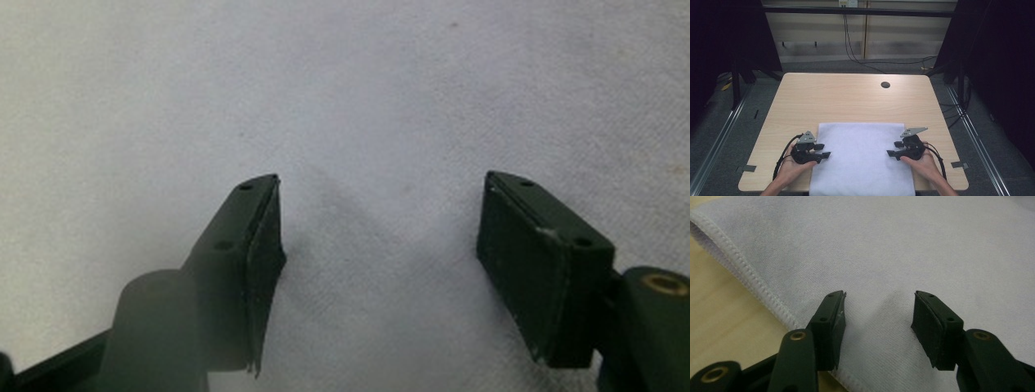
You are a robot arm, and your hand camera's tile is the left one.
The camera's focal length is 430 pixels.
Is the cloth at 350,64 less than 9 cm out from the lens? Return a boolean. False
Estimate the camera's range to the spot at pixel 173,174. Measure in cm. Maybe 16.5 cm.
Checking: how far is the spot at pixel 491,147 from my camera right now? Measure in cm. Its depth is about 13.9 cm.
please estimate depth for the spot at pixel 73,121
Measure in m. About 0.185 m.
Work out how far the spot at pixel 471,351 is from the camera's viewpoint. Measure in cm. Maybe 11.9 cm.
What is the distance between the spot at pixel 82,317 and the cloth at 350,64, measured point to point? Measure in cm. Estimated: 13.0 cm.
